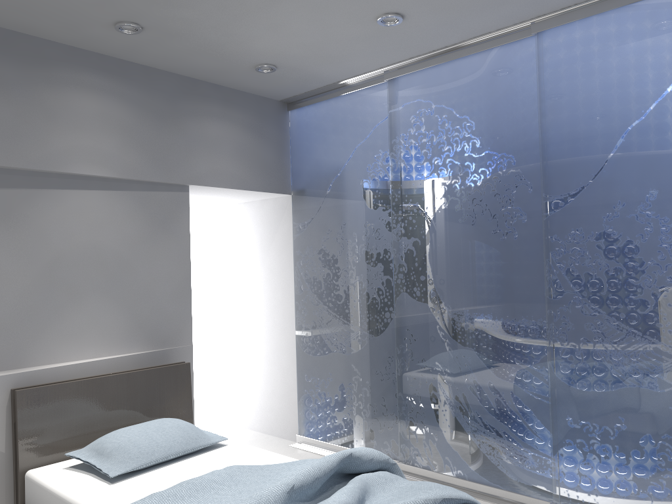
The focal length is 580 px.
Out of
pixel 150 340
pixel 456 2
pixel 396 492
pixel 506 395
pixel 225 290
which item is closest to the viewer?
pixel 396 492

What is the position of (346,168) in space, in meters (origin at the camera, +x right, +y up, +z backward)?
(0.08, 0.62, -4.28)

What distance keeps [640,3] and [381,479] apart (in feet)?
8.50

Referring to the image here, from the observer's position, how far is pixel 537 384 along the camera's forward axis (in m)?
3.27

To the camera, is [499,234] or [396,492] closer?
[396,492]

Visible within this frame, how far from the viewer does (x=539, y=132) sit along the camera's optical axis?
323cm

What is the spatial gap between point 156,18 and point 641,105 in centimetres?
252

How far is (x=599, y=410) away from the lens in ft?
9.90

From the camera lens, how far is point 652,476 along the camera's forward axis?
2.85 metres

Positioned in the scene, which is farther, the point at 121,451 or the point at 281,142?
the point at 281,142

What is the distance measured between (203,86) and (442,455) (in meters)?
2.97

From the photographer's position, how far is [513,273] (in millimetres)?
3365

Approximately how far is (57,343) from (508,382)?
2619 millimetres

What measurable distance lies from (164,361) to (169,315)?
302 millimetres

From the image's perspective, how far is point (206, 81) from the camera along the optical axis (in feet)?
13.5

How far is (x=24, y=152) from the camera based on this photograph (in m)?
3.20

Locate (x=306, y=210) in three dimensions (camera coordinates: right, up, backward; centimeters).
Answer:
(-24, 33, -458)

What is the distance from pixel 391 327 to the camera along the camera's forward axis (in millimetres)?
4004

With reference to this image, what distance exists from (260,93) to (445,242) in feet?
6.18

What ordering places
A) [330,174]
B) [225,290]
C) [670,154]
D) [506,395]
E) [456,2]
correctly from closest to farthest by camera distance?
1. [670,154]
2. [456,2]
3. [506,395]
4. [330,174]
5. [225,290]

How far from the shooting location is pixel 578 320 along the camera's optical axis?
3.09 m

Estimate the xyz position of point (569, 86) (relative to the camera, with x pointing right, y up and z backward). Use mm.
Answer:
(1253, 888, -3117)

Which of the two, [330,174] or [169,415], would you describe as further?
[330,174]
